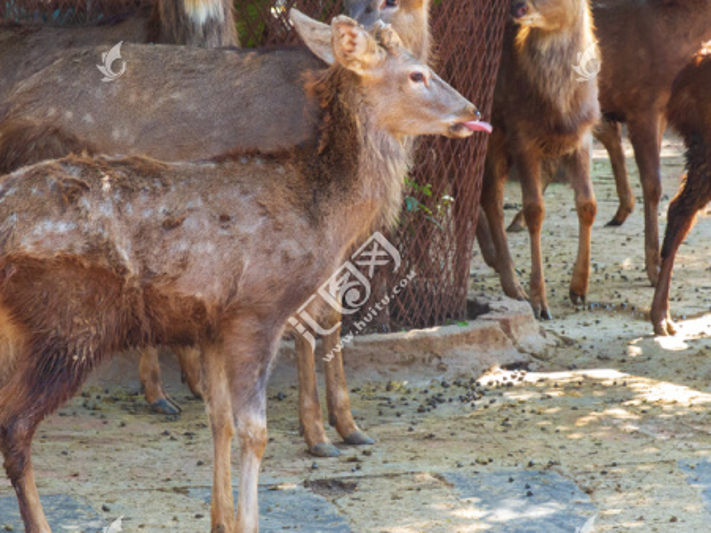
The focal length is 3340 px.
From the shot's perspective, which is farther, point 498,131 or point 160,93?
point 498,131

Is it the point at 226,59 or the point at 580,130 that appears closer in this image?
the point at 226,59

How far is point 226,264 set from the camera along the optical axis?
10.9m

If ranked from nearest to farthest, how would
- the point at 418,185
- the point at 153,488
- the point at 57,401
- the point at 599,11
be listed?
the point at 57,401
the point at 153,488
the point at 418,185
the point at 599,11

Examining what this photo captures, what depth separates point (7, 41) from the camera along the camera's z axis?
15.6 meters

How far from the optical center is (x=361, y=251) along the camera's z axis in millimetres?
16908

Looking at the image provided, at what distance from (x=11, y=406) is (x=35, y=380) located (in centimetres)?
13

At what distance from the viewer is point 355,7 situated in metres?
14.9

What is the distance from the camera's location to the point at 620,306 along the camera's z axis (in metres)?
20.1

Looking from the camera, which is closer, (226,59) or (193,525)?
(193,525)

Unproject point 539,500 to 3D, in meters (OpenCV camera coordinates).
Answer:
(0.71, 0.90, 12.82)

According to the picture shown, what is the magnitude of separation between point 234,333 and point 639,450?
3597 mm

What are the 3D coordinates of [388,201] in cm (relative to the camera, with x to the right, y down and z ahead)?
(12, -23, 1197)

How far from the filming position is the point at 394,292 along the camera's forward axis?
17125 mm

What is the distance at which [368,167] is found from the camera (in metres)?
11.8

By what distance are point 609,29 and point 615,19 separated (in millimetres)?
114

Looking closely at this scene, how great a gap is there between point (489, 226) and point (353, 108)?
27.2ft

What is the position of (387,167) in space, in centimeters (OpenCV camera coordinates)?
(11, -35, 1190)

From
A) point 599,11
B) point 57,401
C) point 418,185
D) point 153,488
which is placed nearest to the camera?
point 57,401

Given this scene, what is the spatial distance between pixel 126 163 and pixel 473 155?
20.7 feet

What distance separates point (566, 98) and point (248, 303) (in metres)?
8.70

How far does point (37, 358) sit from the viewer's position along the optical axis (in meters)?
10.3

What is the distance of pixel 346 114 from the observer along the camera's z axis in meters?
11.8
